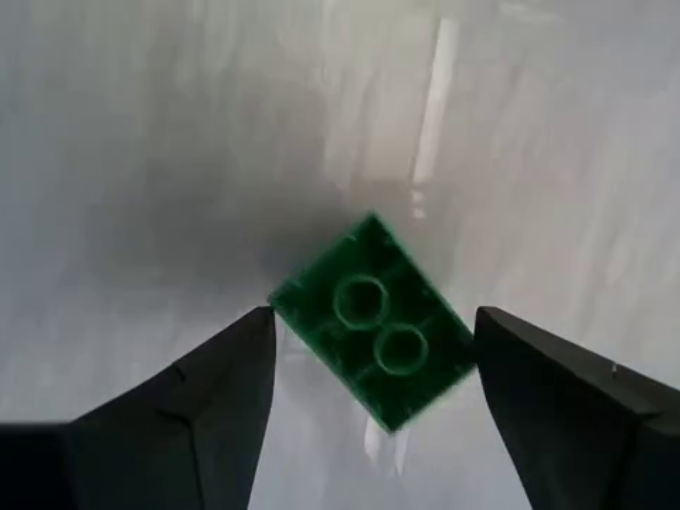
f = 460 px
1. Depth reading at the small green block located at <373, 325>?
10.5cm
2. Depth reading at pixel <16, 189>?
10.8cm
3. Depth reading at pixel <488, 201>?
13.1cm
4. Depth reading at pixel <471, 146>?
12.7cm
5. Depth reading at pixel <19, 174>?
10.8cm
